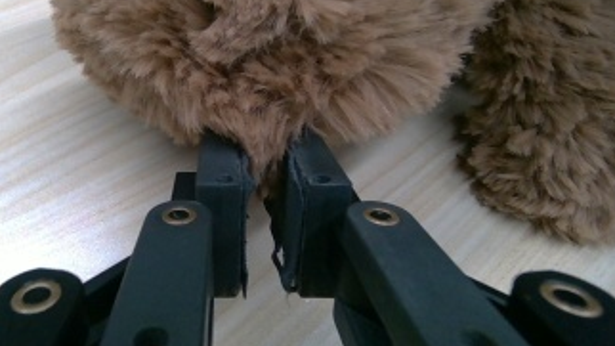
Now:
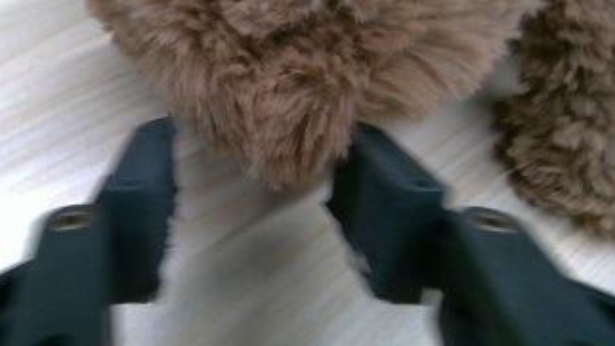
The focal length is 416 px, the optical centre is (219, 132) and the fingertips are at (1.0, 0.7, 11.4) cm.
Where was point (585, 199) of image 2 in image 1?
[541, 203]
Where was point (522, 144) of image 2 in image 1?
[481, 153]
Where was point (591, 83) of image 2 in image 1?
[536, 93]
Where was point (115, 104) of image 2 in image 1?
[89, 132]
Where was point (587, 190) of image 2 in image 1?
[542, 194]
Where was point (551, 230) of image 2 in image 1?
[512, 234]
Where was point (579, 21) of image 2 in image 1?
[521, 36]
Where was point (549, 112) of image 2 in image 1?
[502, 121]
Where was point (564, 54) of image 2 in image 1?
[511, 67]
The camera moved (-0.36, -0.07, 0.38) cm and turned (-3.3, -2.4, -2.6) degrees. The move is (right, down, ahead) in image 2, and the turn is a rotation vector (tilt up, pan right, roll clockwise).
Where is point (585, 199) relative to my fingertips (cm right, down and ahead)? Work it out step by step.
Match in image 1: (541, 203)
Lens distortion: small
With the camera's turn undone = (541, 203) rotated by (3.3, 2.4, 2.6) degrees = (563, 196)
Shift in x = 563 - 585 = -22 px
Pixels from centre = 563 - 219 = 344 px
Depth = (focal length × move right - pixels from centre × move ahead) / shift = (416 × (-0.36) - 344 × 0.38) / (-22) = (-149.76 - 130.72) / (-22) = -280.48 / (-22) = 12.7 cm
Right of the camera = (x - centre x) × depth / focal length = (585 - 219) × 12.7 / 416 = 11.2 cm
Down from the camera = (y - centre y) × depth / focal length = (199 - 132) × 12.7 / 416 = 2.0 cm
From the fingertips = (right, down, depth) - fingertips = (11.2, 2.0, 12.7) - (1.0, 0.7, 11.4) = (10.2, 1.3, 1.3) cm
Would the fingertips close on that exact spot? no
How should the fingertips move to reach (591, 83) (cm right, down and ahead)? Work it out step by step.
Match in image 1: (536, 93)
Lens distortion: small
With the camera's turn undone = (536, 93) rotated by (3.3, 2.4, 2.6) degrees = (569, 82)
Shift in x = 569 - 591 = -22 px
Pixels from centre = 569 - 219 = 350 px
Depth = (focal length × move right - pixels from centre × move ahead) / shift = (416 × (-0.36) - 350 × 0.38) / (-22) = (-149.76 - 133) / (-22) = -282.76 / (-22) = 12.9 cm
Right of the camera ≈ 11.7 cm
Down from the camera ≈ -1.5 cm
From the fingertips = (right, down, depth) - fingertips = (11.7, -1.5, 12.9) - (1.0, 0.7, 11.4) = (10.7, -2.2, 1.5) cm
Would the fingertips close on that exact spot? no
